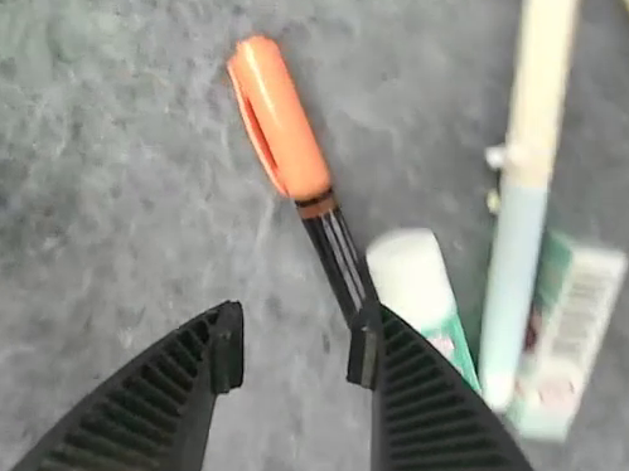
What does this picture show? It shows a gripper's view of a pen and several other small items lying on a grey surface.
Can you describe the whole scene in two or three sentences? A black pen with an orange cap lies on a mottled grey surface, with two black gripper fingers reaching in from the bottom. To its right are a white-capped tube with a green body, a long cream and pale blue stick-like item, and a white and green object with printing on it.
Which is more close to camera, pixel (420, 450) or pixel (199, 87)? pixel (420, 450)
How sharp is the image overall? Rather soft and blurry
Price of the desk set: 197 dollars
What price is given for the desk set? The desk set is priced at 197 dollars.
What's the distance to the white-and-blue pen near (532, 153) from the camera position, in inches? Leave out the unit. 6.4
